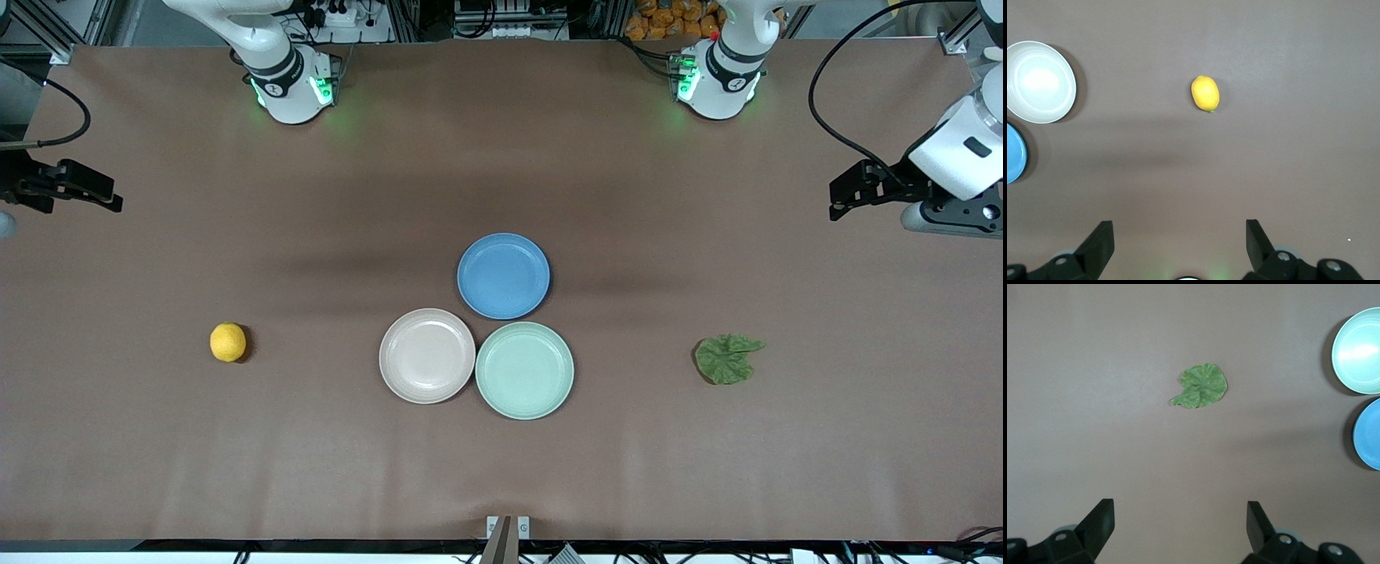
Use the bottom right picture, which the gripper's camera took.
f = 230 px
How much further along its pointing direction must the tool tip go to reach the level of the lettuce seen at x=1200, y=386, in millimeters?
418 mm
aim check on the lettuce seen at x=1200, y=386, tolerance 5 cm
nope
